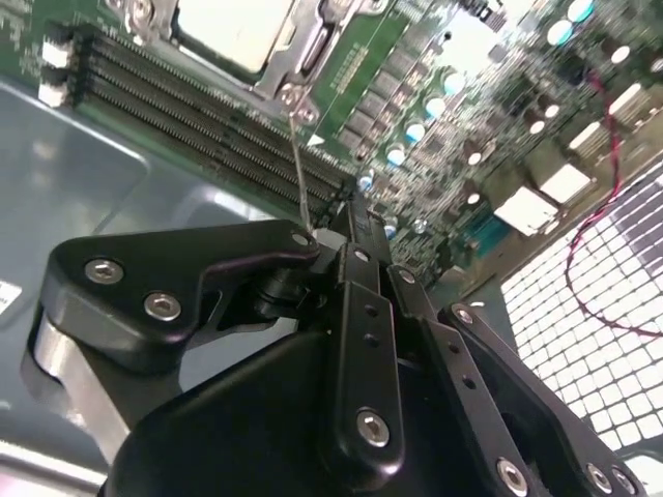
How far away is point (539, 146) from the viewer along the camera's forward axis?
19.0 cm

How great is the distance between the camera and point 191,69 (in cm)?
18.8

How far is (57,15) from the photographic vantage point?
0.182 metres

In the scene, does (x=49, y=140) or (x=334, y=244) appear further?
(x=49, y=140)

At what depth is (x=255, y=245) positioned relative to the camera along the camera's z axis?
98 millimetres

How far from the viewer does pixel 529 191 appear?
0.177 m

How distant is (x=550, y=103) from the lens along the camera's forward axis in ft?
0.558

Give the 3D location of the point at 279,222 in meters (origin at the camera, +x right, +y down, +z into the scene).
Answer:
(-0.014, -0.007, 0.112)

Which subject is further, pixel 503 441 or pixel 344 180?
pixel 344 180

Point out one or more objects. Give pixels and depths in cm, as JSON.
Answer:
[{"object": "thin metal rod", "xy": [297, 159], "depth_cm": 20.9}, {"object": "cpu", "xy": [233, 25], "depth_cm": 16.8}]

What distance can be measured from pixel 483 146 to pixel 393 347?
0.476 ft

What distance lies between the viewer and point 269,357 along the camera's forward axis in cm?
7.7

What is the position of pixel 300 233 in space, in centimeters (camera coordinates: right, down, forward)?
(-0.8, -0.4, 11.4)

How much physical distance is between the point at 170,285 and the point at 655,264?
15.0 centimetres

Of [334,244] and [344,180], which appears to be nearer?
[334,244]

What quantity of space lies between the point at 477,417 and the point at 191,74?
0.607 feet

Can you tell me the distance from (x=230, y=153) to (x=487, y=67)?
12.9 cm

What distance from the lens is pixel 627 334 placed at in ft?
0.435
